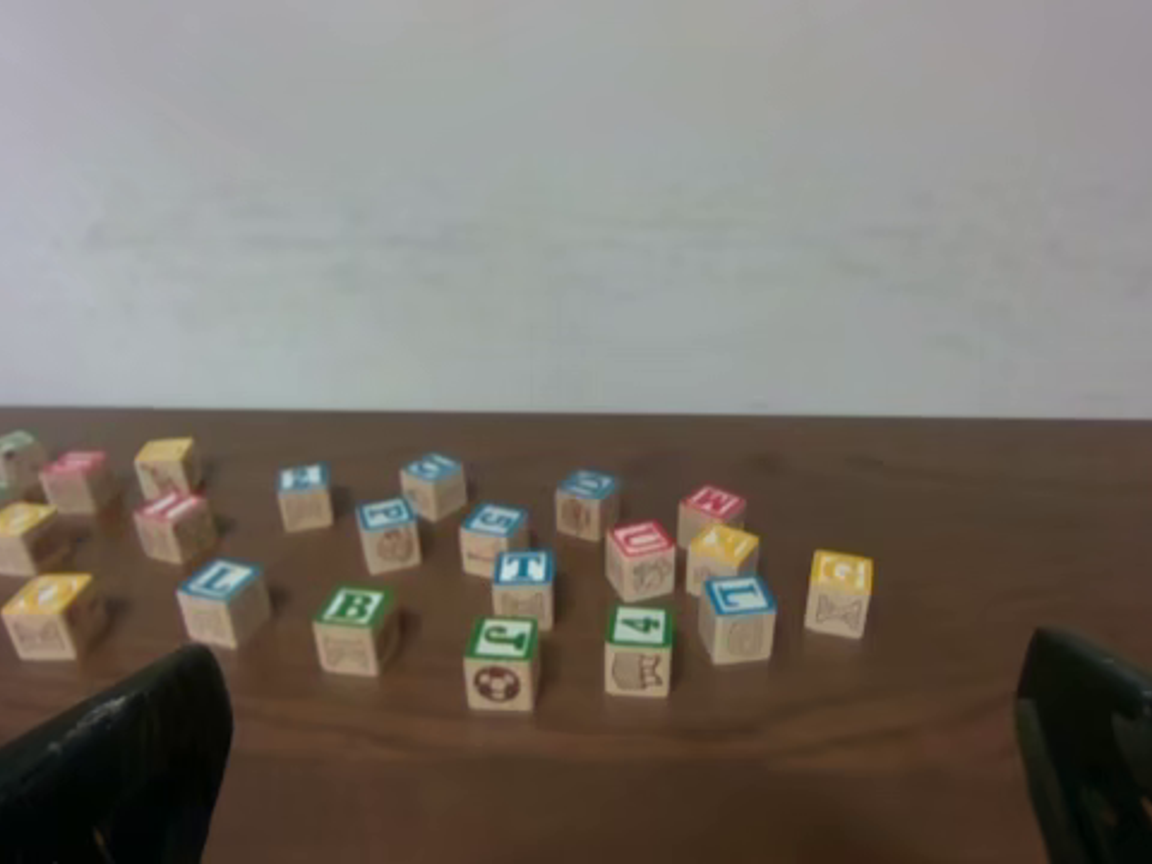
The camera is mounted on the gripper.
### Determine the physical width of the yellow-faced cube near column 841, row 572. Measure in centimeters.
2.9 centimeters

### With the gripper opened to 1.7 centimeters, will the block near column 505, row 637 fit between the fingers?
no

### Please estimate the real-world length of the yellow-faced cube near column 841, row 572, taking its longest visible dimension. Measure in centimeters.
4.2 centimeters

